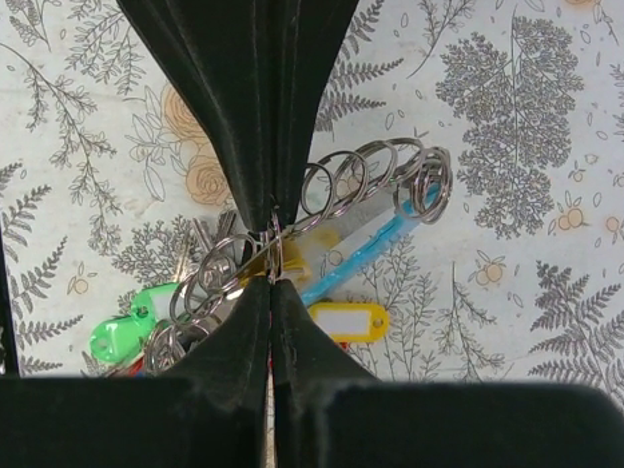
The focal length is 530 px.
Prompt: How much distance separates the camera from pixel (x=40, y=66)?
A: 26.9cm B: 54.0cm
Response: A

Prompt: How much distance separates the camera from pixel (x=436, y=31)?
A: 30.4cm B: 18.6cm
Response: A

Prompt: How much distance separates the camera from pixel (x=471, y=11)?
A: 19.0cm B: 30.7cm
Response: B

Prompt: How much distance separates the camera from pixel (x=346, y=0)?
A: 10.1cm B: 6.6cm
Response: A

